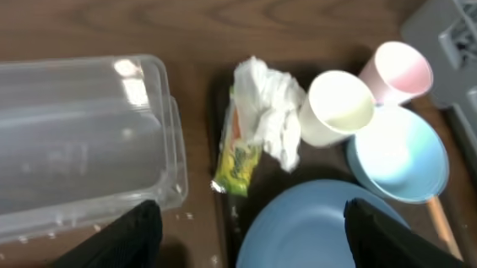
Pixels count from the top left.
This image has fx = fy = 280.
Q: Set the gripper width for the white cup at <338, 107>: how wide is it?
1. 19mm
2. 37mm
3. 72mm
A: 3
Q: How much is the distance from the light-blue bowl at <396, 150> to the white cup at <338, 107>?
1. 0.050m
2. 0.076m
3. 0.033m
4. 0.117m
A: 4
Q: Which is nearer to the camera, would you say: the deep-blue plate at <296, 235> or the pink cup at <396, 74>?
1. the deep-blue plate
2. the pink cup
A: 1
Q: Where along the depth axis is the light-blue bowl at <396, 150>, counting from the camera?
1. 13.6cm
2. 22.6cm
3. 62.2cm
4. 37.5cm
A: 4
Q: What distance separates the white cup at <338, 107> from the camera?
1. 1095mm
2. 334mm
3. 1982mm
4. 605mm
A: 2
